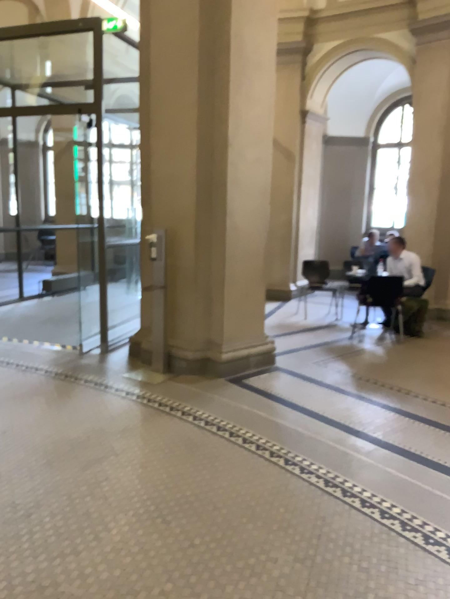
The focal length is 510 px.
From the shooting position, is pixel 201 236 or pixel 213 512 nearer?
pixel 213 512

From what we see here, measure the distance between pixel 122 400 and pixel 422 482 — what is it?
2250 millimetres

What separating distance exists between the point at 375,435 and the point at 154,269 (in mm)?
2481

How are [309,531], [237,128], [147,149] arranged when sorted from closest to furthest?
[309,531]
[237,128]
[147,149]

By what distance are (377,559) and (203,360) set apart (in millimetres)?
2677

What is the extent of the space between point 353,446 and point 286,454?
0.48m

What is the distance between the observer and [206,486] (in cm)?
279

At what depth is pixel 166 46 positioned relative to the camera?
445cm

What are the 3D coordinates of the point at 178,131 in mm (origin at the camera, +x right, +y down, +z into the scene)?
(-427, -1490, 4508)

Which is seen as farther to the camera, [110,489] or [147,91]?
[147,91]

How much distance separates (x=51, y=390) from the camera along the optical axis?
13.6ft

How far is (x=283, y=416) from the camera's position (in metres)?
3.78

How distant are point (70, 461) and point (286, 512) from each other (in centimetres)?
133

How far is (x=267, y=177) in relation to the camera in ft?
15.6

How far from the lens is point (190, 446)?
3250 millimetres

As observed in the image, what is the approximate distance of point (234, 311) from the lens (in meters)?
4.74

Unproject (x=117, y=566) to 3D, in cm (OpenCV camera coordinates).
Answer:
(-46, 115, 216)

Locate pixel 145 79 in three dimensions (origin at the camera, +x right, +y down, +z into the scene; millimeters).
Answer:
(-739, -2002, 4629)

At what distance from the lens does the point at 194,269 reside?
183 inches

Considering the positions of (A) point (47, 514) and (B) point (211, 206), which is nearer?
(A) point (47, 514)

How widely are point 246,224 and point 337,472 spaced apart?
95.4 inches

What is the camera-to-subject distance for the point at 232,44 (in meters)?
4.26

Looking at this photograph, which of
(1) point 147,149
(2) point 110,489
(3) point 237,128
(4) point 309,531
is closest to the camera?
(4) point 309,531
